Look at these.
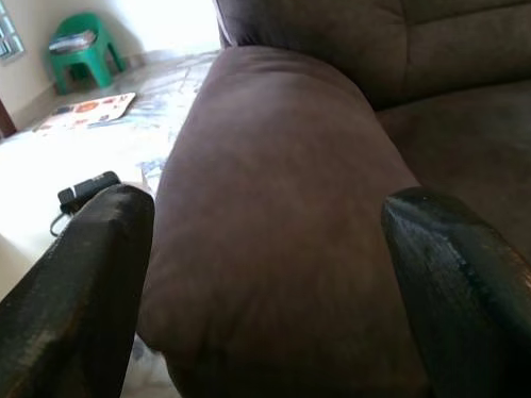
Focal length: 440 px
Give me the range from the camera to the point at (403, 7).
about 0.705 meters

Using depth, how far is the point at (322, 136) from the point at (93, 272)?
about 0.374 meters

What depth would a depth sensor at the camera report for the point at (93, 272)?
about 0.063 meters

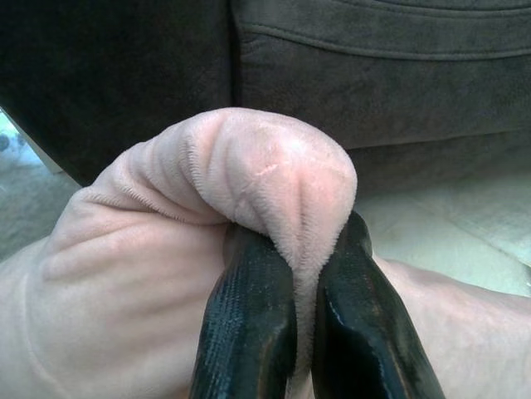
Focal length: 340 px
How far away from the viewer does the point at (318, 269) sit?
about 0.066 meters

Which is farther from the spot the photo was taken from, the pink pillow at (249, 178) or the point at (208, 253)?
the point at (208, 253)

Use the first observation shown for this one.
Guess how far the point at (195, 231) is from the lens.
about 0.315 meters

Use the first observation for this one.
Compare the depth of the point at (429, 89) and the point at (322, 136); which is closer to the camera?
the point at (322, 136)

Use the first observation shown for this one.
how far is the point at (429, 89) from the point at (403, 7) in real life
about 0.150 meters

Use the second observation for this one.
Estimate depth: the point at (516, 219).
about 0.634 meters

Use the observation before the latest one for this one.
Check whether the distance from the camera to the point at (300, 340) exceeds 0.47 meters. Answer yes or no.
no

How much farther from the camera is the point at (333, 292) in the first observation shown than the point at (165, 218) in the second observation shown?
0.175 meters

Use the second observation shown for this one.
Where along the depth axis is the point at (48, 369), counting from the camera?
about 0.110 meters

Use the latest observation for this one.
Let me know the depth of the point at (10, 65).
about 0.265 meters

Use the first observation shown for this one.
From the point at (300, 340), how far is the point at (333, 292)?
about 0.038 meters

